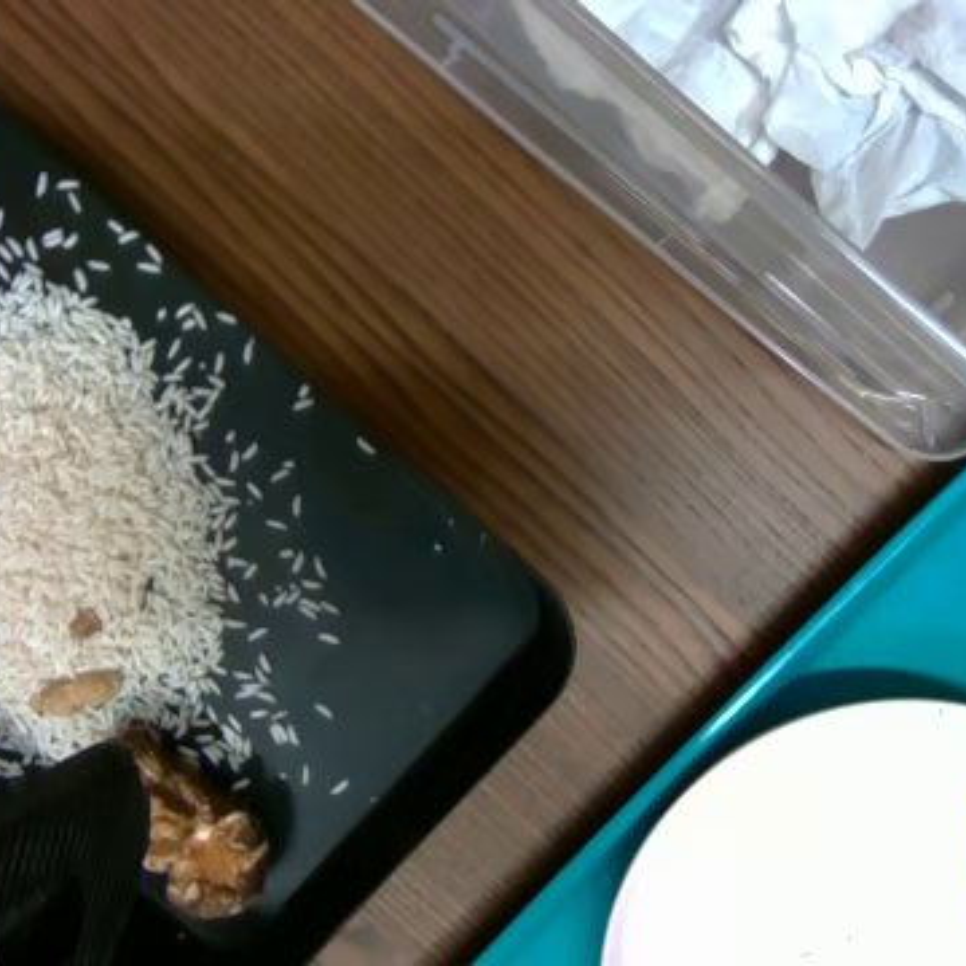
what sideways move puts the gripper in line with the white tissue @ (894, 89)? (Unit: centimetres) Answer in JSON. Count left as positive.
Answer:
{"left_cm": -8.7}
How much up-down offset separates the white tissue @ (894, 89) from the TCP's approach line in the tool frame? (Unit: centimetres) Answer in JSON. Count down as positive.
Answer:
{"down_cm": -6.5}
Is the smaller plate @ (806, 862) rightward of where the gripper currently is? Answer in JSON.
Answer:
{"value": true}
